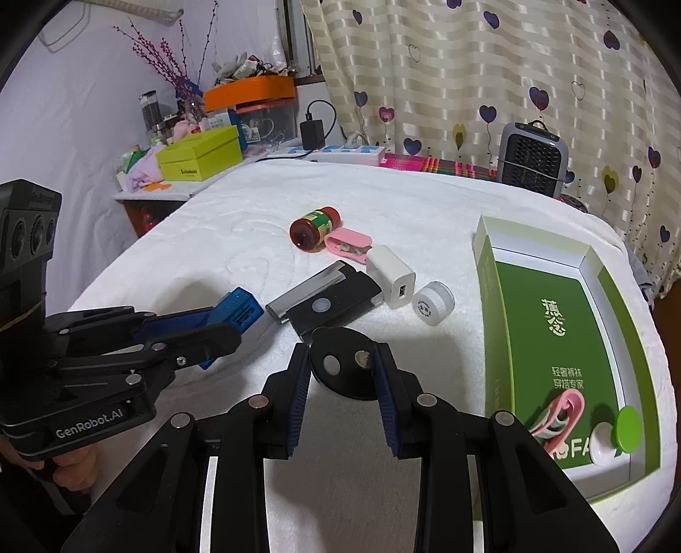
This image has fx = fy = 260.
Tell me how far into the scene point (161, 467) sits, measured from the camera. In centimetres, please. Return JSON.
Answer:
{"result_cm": 4}
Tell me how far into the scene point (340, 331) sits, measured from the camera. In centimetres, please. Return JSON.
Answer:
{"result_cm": 13}
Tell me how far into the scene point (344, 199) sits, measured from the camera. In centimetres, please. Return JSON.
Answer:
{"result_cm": 33}
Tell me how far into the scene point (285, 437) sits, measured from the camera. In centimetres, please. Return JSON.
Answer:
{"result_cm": 6}
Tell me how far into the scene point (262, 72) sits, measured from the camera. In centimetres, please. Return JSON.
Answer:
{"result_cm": 52}
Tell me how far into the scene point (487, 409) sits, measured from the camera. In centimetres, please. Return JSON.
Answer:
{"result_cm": 12}
